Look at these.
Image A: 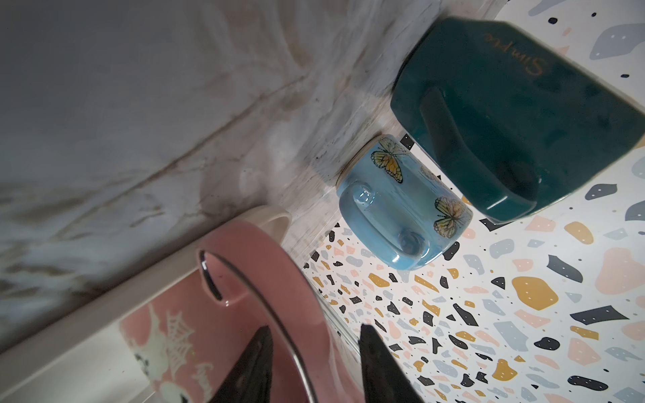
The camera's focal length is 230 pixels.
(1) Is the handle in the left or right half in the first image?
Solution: right
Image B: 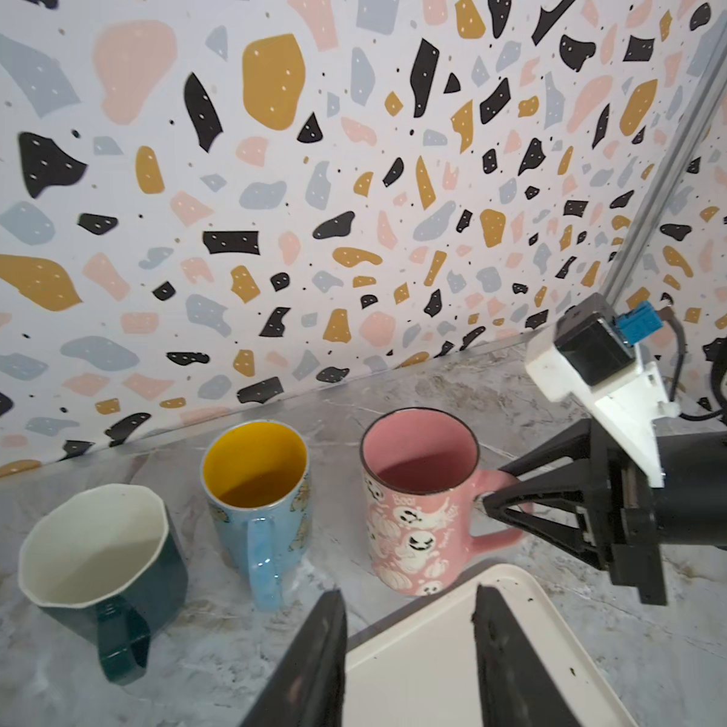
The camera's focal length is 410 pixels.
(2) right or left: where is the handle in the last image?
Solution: left
